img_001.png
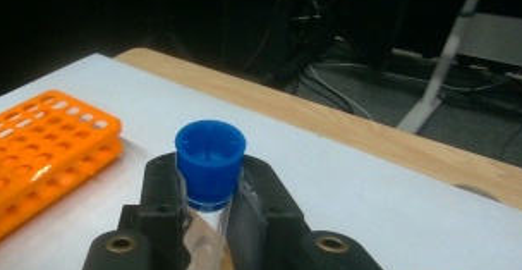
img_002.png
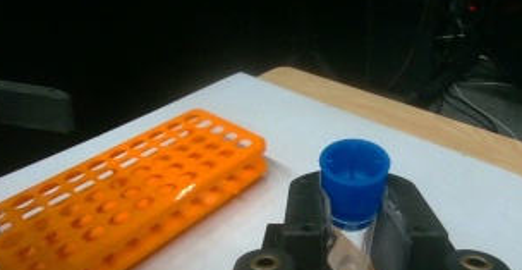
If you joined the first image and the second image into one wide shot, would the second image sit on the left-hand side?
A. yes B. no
A.
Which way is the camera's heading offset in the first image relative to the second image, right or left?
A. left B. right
B.
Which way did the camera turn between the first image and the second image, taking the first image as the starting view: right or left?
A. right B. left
B.
